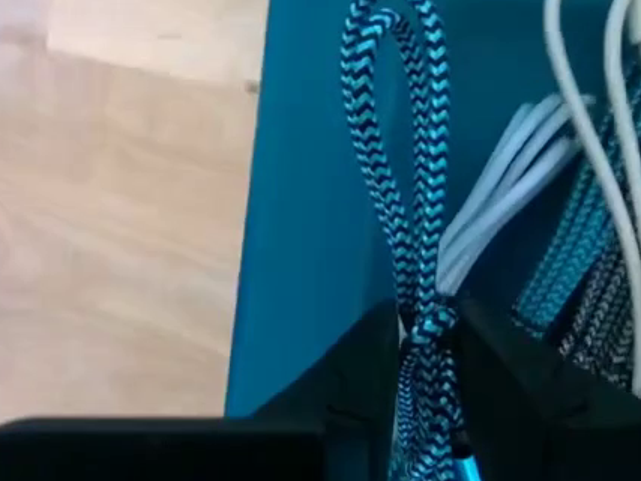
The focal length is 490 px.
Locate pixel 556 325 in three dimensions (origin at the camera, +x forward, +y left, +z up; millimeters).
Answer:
(114, -58, -21)

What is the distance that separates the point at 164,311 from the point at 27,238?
70 millimetres

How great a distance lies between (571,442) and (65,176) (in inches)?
7.88

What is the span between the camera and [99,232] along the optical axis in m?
0.197

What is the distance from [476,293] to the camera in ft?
0.448

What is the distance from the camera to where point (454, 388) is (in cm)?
9.6

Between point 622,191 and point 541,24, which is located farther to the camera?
point 541,24

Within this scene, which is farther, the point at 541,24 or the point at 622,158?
the point at 541,24

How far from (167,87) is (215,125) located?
0.077ft

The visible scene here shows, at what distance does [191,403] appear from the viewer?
19.1cm

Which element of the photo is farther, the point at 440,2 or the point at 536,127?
the point at 440,2

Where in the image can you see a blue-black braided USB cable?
[404, 230]

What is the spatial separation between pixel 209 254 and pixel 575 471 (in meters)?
0.147

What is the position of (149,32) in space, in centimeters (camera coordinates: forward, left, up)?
(17.7, 6.0, 7.3)

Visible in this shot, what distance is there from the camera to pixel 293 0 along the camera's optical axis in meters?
0.155

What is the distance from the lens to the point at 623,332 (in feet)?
0.350

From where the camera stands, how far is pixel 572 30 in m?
0.124

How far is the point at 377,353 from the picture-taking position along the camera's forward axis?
76 millimetres
